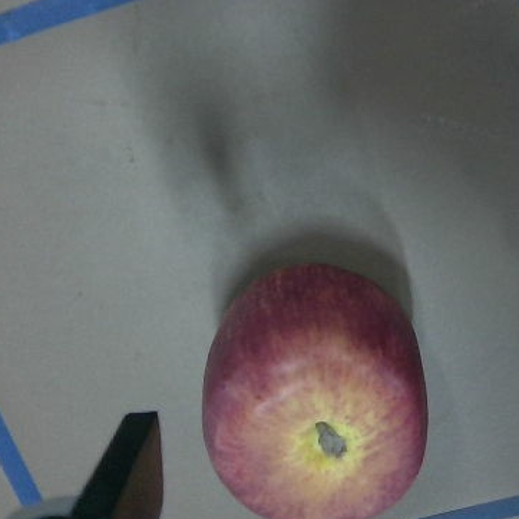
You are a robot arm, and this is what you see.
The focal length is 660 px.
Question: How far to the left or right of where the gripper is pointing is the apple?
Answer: 1.1 cm left, more or less.

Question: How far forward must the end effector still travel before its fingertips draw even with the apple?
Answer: Something like 2.8 cm.

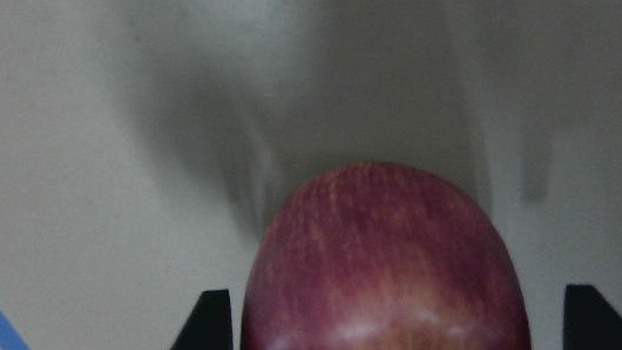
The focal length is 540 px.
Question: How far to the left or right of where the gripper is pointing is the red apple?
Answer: 0.5 cm left, more or less.

